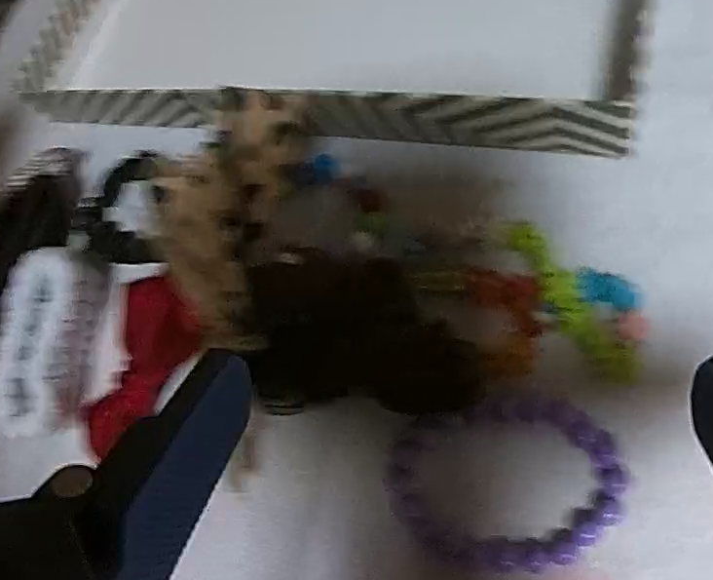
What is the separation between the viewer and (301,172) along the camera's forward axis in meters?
0.24

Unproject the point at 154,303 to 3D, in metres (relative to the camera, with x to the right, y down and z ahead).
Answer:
(-0.081, 0.007, 0.229)

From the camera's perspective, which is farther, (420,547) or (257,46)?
(257,46)

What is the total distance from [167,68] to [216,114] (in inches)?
3.01

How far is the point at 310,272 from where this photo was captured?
0.18m

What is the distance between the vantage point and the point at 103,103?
270mm

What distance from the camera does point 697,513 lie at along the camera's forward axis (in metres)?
0.15

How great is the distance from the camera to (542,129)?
186 mm

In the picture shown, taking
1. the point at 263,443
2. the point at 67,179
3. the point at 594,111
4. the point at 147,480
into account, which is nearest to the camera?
the point at 147,480

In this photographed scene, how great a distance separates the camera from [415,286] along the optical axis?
0.672 feet

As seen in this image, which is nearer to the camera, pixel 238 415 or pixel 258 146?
pixel 238 415

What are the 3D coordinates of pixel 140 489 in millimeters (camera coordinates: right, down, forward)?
(-32, 29, 79)

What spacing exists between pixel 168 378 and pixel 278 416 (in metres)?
0.05

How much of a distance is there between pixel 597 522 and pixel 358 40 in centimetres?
21.5

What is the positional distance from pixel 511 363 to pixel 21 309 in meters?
0.20

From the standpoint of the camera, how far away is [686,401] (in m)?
0.16

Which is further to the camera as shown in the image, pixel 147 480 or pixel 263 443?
pixel 263 443

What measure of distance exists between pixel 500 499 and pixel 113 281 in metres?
0.19

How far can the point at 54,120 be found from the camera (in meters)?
0.32

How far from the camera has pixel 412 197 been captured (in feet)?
0.71

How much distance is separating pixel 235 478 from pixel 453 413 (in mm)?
87

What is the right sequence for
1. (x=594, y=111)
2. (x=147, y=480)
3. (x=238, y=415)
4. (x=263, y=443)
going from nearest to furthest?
(x=147, y=480)
(x=238, y=415)
(x=594, y=111)
(x=263, y=443)

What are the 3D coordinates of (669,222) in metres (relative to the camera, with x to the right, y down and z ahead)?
(0.104, -0.020, 0.179)
